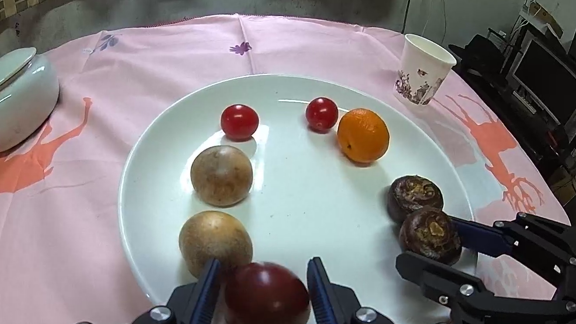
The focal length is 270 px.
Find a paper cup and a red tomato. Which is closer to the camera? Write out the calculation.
Paper cup: at (427, 62), depth: about 23.9 cm
Red tomato: at (238, 119), depth: about 20.5 cm
Depths: 20.5 < 23.9
Closer: red tomato
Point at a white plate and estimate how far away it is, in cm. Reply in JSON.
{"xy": [310, 204], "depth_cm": 19.0}
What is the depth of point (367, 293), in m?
0.152
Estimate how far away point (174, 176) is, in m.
0.187
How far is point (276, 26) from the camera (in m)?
0.387
